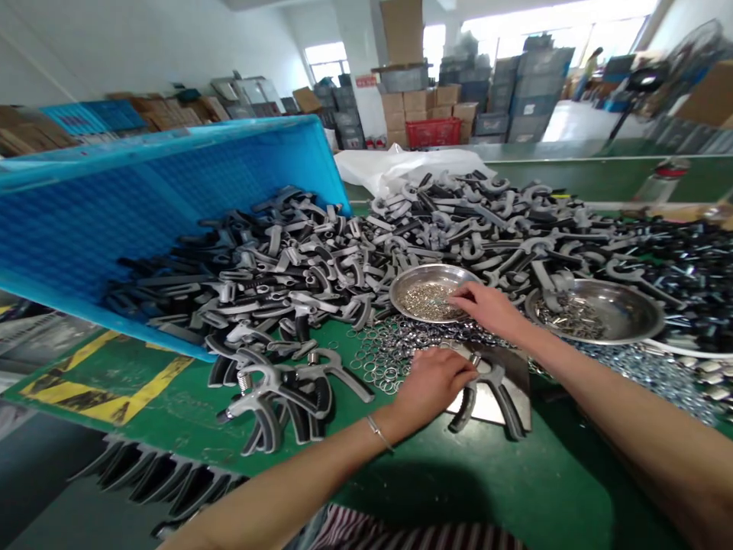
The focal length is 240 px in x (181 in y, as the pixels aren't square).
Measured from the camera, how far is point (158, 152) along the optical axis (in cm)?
36.4

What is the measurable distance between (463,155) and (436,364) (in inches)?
41.07

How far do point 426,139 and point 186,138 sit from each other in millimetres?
3573

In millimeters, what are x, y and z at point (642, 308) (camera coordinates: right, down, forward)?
(442, 72, 308)

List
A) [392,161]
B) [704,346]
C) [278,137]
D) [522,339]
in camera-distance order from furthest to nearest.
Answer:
[392,161], [278,137], [704,346], [522,339]

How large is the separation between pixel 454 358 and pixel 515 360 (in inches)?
5.34

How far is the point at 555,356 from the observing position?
0.24 m

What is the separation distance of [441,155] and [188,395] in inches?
44.76

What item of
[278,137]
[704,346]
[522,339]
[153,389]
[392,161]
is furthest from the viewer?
[392,161]

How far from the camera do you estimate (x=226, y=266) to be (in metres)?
0.57

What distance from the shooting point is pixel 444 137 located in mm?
3024

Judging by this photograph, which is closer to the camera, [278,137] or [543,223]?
[543,223]

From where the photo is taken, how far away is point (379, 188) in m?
0.93

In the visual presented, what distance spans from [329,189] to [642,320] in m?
0.79

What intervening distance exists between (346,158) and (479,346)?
118.6 centimetres

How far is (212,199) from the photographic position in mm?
645

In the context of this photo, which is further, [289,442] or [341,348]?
[341,348]

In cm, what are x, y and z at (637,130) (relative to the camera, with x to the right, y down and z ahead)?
(186.5, -133.4, 141.4)

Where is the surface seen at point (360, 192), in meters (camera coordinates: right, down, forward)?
(-0.018, -0.552, 1.261)

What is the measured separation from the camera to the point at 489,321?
0.30 metres

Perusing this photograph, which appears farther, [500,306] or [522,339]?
[500,306]

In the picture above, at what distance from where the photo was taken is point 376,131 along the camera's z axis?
12.403 feet

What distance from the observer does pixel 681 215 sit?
57.7 centimetres
